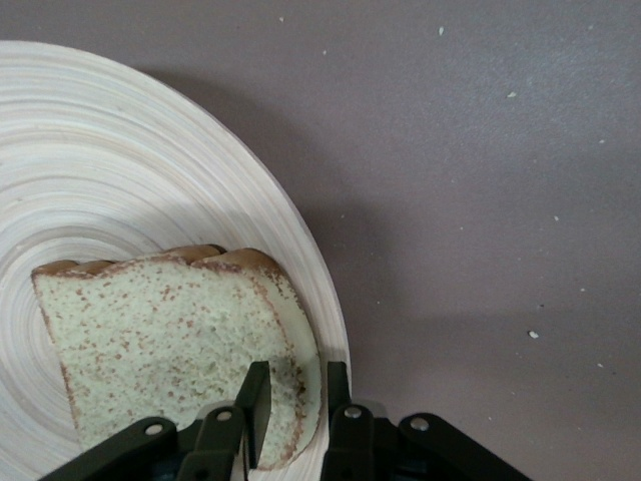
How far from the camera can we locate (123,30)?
194mm

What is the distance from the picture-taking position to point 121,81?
0.156m

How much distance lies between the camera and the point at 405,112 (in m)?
0.183

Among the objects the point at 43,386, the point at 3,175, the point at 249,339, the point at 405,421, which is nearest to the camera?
the point at 405,421

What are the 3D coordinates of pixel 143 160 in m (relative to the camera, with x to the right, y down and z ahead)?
(-0.080, -0.036, 0.172)

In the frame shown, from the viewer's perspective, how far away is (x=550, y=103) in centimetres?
17.3

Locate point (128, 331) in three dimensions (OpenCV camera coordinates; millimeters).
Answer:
(-88, 40, 174)

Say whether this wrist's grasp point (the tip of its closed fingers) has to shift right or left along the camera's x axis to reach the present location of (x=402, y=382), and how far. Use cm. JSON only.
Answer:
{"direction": "right", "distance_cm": 5.3}

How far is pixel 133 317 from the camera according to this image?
6.78 inches

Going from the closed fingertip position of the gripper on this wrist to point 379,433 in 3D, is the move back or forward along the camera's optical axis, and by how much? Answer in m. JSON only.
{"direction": "back", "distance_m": 0.051}

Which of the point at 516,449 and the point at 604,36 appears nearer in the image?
the point at 604,36

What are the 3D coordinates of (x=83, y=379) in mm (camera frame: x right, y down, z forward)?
(-115, 66, 185)

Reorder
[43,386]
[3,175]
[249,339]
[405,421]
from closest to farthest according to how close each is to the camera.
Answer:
[405,421] < [249,339] < [3,175] < [43,386]

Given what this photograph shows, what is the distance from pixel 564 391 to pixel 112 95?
254 millimetres

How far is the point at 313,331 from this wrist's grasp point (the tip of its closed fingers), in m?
0.023

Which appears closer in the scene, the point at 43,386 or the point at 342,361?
the point at 342,361

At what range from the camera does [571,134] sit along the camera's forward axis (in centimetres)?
17.5

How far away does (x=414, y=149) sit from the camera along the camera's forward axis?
18.5cm

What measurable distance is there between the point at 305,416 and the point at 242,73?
0.532 ft

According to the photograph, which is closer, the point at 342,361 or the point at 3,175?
the point at 342,361

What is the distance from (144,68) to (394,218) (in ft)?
0.485

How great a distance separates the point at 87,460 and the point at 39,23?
216 mm

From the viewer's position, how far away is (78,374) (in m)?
0.185

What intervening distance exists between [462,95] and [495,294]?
9.7 cm

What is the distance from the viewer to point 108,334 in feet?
0.580

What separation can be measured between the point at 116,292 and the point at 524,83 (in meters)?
0.205

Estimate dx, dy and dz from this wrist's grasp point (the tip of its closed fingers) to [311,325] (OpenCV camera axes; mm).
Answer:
(6, -25, 1)
